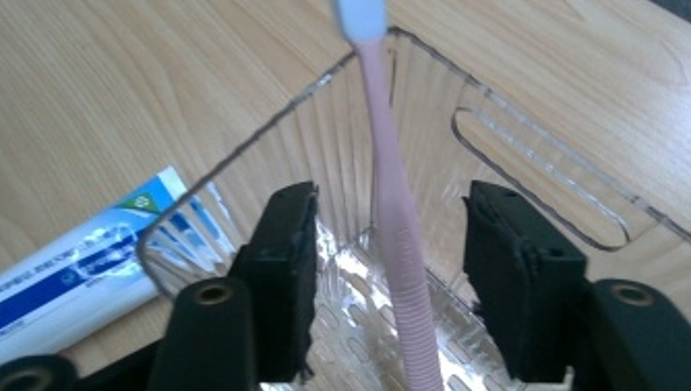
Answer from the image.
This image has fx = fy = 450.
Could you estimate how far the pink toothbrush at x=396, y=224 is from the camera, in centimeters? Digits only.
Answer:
13.1
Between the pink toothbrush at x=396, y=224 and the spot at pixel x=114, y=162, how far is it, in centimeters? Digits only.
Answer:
18.0
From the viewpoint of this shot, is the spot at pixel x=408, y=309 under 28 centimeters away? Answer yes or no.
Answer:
yes
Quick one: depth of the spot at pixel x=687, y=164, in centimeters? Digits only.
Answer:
23.1
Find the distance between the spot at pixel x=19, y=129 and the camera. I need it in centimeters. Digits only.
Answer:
25.6
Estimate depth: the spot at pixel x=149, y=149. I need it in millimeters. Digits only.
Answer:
246
